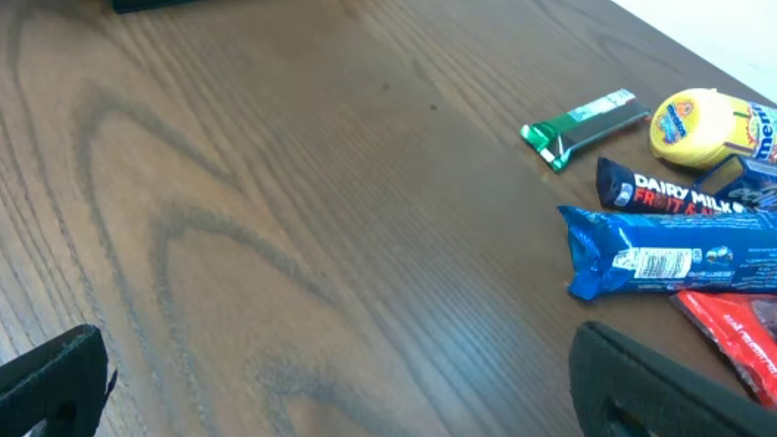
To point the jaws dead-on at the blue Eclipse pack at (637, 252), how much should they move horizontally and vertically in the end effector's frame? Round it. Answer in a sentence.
Go 16 cm to the right and 6 cm down.
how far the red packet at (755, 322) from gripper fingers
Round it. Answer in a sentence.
The gap is 28 cm.
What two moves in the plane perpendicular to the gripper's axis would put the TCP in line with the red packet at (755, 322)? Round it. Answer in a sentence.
Aligning the claw with the red packet at (755, 322) in the gripper frame takes 23 cm to the right and 10 cm down.
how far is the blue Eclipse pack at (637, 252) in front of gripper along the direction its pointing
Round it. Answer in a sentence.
I'd say 14 cm.
